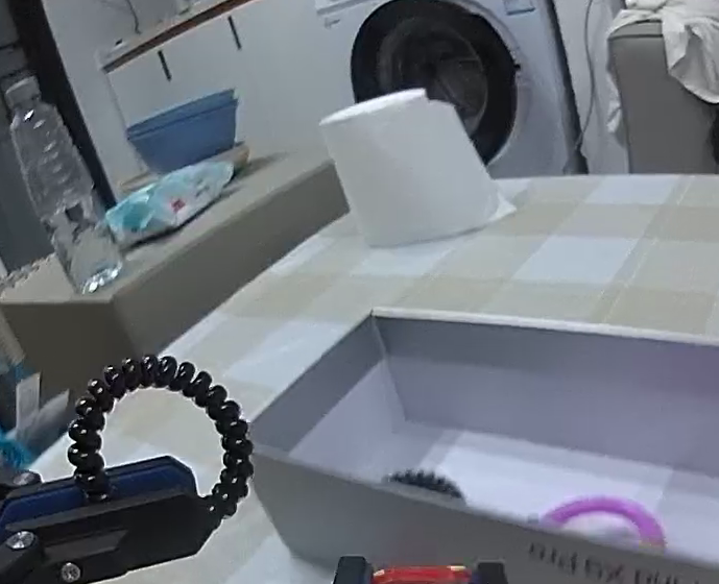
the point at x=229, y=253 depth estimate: 63 centimeters.
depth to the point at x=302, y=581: 24 centimeters.
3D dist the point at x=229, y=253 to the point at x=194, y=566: 40 centimeters.
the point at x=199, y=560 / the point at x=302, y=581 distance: 6 centimeters.
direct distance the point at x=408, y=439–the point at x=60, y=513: 20 centimeters.
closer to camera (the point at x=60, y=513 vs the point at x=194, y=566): The point at x=60, y=513.
